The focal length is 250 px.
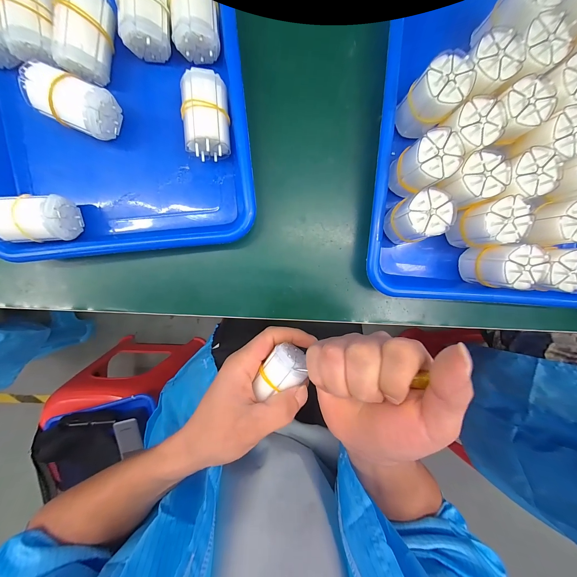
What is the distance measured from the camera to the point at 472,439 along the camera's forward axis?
0.623 meters

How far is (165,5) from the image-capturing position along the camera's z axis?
20.7 cm

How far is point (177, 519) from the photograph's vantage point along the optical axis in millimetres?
224

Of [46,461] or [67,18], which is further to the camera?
[46,461]

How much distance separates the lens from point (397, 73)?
22.1 centimetres

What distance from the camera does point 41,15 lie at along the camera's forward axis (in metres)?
0.201

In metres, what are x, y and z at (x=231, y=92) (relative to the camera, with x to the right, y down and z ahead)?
(-0.051, -0.173, 0.219)

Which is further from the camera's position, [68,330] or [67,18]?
[68,330]

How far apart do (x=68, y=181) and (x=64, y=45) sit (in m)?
0.107

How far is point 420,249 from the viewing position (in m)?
0.262

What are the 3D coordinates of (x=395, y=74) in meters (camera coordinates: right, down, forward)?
(0.094, -0.190, 0.220)

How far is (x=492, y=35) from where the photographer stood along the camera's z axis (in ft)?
0.616

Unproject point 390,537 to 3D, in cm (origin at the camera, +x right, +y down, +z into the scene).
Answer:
(9.3, 22.7, 22.6)

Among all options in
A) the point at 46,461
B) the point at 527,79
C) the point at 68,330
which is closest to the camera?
the point at 527,79

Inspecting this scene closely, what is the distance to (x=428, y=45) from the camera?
0.211 meters

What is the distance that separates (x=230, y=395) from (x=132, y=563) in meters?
0.140

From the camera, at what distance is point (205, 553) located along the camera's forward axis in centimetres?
17.6

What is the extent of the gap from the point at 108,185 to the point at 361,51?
0.922 feet

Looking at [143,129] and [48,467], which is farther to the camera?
[48,467]

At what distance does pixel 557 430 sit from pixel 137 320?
4.060 feet

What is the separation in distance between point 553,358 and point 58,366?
1669 millimetres

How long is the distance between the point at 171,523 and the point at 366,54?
0.473 meters

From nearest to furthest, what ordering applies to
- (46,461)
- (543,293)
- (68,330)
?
1. (543,293)
2. (46,461)
3. (68,330)
